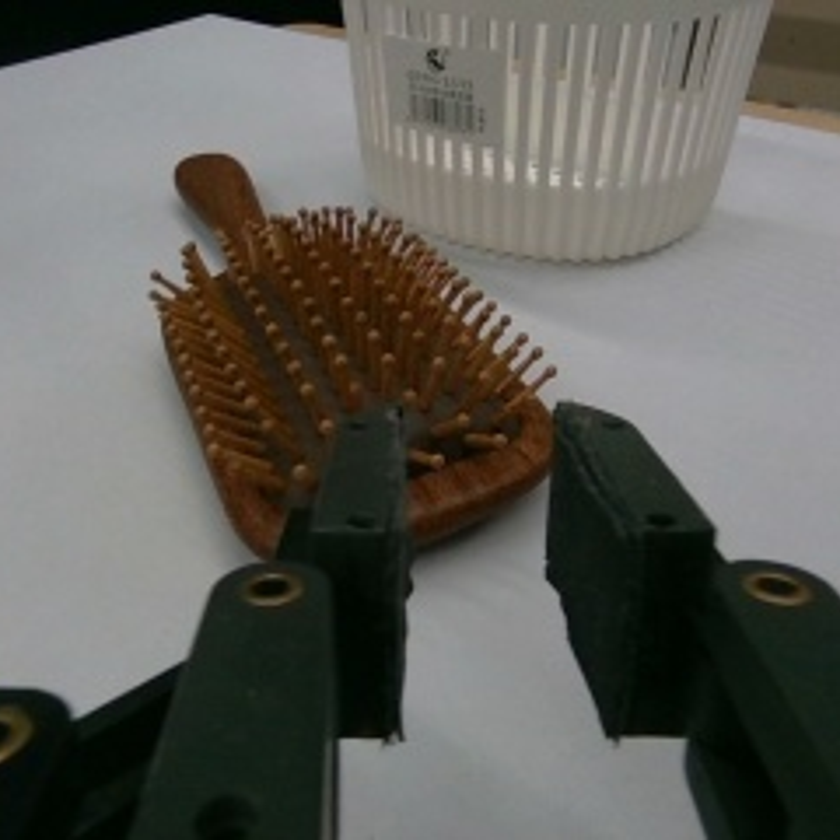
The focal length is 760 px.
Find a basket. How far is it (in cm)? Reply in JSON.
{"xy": [547, 110], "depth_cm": 24.0}
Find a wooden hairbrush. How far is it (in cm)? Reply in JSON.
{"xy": [337, 323], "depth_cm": 20.4}
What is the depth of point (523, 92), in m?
0.238
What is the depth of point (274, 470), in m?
0.169
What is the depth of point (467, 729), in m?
0.144
